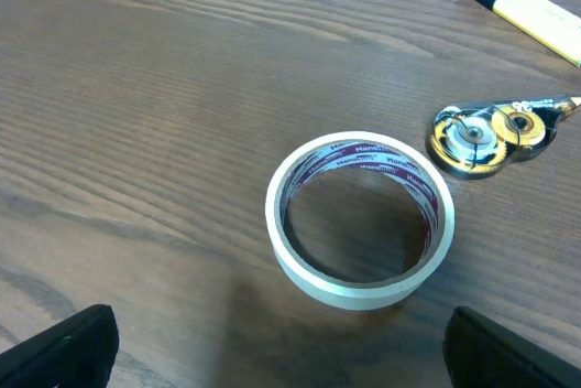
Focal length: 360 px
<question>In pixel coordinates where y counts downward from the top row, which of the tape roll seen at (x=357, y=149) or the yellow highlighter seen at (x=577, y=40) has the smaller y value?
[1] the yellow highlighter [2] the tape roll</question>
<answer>1</answer>
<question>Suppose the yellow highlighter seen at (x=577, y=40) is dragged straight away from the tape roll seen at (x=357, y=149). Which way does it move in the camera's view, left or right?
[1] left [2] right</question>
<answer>2</answer>
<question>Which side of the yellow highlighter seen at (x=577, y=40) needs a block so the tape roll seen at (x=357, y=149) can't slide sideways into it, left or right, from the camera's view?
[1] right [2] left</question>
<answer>2</answer>
